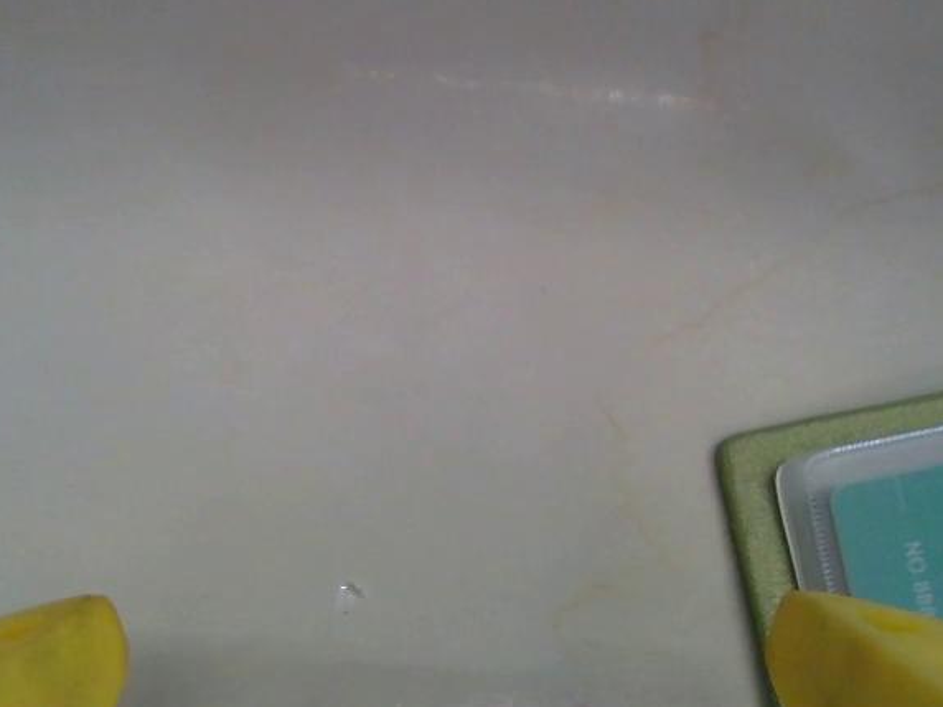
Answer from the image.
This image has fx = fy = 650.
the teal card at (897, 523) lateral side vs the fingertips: right
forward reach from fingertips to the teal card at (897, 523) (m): 0.033
